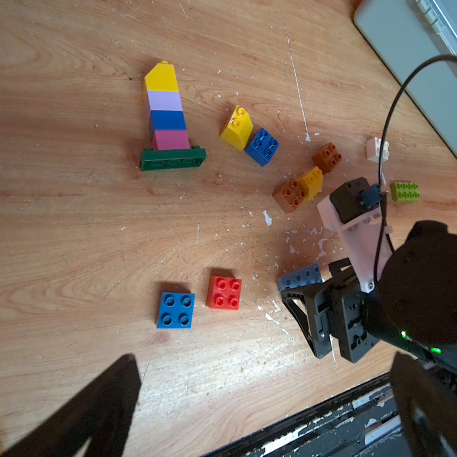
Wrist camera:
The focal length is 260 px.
Is the dark blue brick @ <178, 303> within the 40 cm mark from the gripper's fingertips when measured in a straight line?
yes
Which horizontal way, in image terms, does the small yellow brick @ <237, 132> need to be moved to align with the gripper?
right
Which vertical direction in the image should the gripper move in to avoid contact with the small yellow brick @ <237, 132>?
down
If the camera-carrying gripper advances 10 cm, do the fingertips stop short of the point even with the small yellow brick @ <237, 132>?
yes
